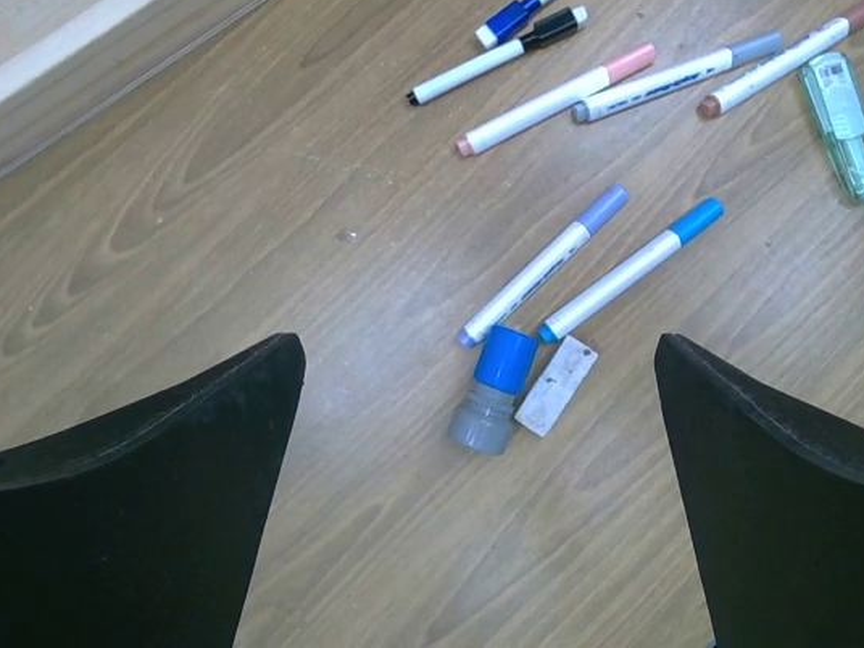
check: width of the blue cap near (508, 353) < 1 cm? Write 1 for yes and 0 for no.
0
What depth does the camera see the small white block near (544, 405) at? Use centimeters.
approx. 34.1 cm
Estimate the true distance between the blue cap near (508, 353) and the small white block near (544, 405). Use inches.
approx. 1.5 in
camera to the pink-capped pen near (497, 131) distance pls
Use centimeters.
approx. 35.4 cm
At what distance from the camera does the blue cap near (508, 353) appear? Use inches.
approx. 12.9 in
